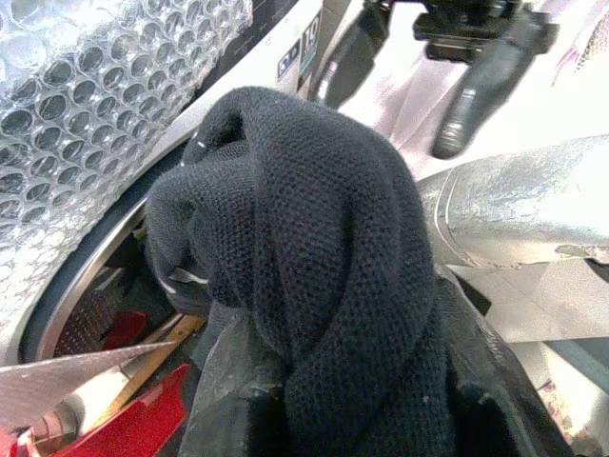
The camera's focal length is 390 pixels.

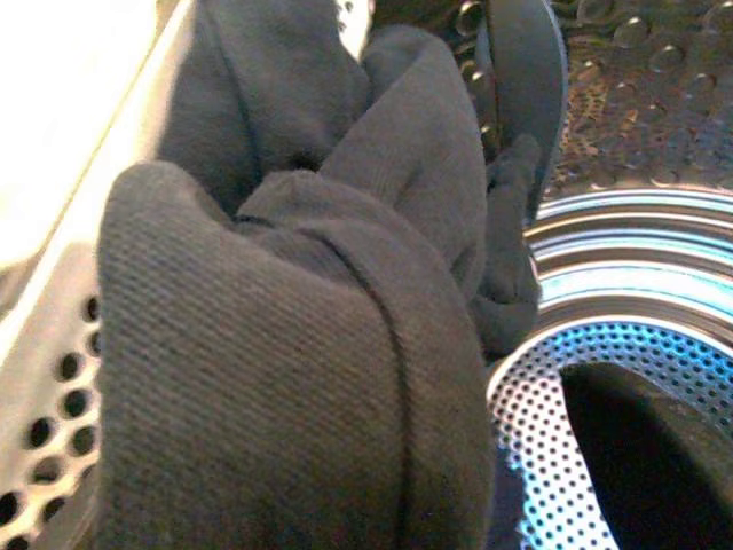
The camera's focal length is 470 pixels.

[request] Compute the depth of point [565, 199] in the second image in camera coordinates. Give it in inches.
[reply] Its depth is about 20.1 inches.
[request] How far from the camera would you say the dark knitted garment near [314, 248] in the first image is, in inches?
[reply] The depth is 2.3 inches.
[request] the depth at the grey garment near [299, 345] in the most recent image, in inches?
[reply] Roughly 2.1 inches.
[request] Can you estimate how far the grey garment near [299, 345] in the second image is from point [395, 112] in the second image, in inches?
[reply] They're about 2.4 inches apart.
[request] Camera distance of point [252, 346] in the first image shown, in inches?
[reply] Its depth is about 2.5 inches.
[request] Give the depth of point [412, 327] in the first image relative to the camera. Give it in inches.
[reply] 2.2 inches or so.
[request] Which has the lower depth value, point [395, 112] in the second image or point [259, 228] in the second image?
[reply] I'd say point [259, 228] in the second image.
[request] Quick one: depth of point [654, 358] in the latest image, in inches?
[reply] Roughly 19.1 inches from the viewpoint.
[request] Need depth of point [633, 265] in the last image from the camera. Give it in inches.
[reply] It's about 20.4 inches away.
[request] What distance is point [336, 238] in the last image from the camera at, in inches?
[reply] 2.5 inches, roughly.
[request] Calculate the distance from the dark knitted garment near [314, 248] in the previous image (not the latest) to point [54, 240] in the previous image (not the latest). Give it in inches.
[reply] I get 6.9 inches.
